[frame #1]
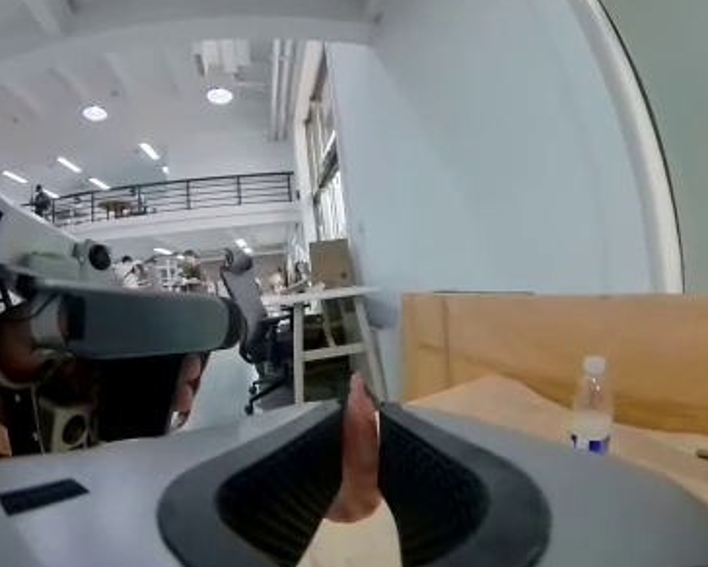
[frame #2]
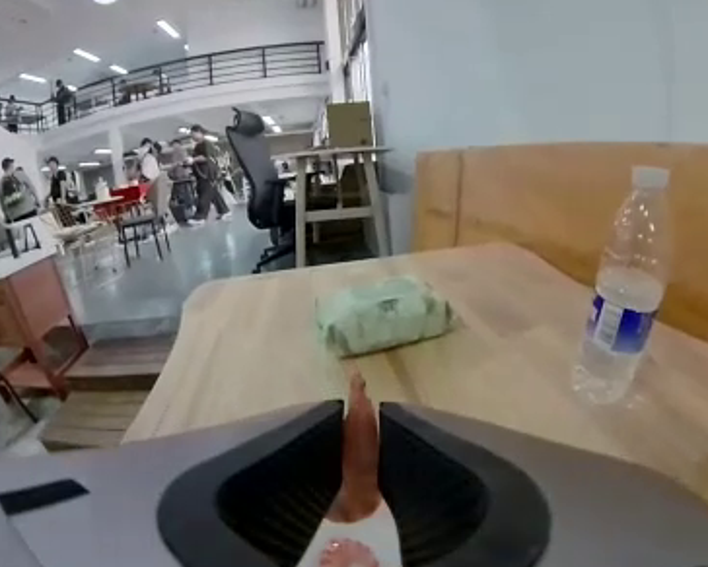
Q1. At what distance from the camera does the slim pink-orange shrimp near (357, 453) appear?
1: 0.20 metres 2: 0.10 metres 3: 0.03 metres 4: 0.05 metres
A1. 2

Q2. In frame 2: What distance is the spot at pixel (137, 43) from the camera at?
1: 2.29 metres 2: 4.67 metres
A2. 2

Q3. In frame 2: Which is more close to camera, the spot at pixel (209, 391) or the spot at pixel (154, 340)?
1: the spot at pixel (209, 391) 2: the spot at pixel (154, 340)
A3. 1

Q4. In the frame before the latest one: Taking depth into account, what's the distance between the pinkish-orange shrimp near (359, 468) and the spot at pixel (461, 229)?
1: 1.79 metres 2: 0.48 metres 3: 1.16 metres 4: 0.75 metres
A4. 3

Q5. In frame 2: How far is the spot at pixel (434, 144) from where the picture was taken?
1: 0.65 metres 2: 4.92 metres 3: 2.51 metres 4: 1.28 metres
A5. 4

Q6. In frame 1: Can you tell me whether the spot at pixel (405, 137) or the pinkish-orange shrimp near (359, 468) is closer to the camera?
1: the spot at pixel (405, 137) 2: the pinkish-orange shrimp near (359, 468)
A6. 2

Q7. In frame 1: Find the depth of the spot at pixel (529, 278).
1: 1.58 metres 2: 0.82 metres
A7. 2

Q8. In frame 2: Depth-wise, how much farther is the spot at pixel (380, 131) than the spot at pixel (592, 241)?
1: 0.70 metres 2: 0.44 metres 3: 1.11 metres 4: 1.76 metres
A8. 4

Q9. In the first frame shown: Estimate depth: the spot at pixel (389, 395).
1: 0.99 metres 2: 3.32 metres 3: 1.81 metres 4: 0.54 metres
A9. 3

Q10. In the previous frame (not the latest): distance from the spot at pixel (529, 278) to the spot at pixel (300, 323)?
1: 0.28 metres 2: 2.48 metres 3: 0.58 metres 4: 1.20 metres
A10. 4

